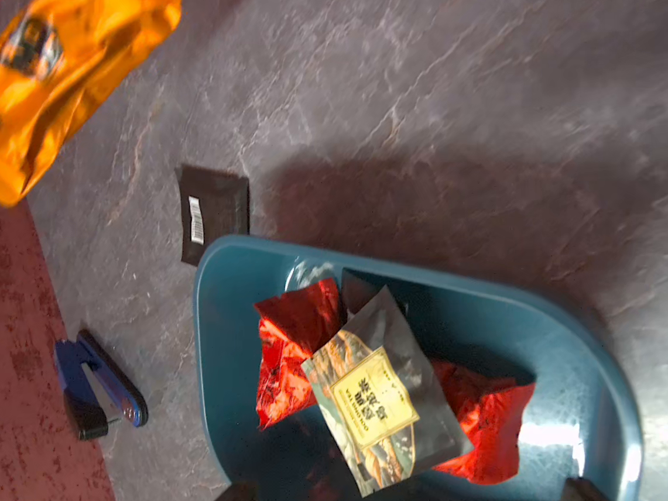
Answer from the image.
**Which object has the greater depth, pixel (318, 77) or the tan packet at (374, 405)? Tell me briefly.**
It would be pixel (318, 77).

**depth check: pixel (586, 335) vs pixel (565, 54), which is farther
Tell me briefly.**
Pixel (565, 54) is more distant.

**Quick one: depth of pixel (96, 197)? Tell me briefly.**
It's roughly 501 mm from the lens.

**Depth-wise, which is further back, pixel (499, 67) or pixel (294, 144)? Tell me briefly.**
Pixel (294, 144) is more distant.

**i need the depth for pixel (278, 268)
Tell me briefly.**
The camera is 289 mm from pixel (278, 268).

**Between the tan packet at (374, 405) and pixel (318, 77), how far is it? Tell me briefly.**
The distance is about 191 mm.

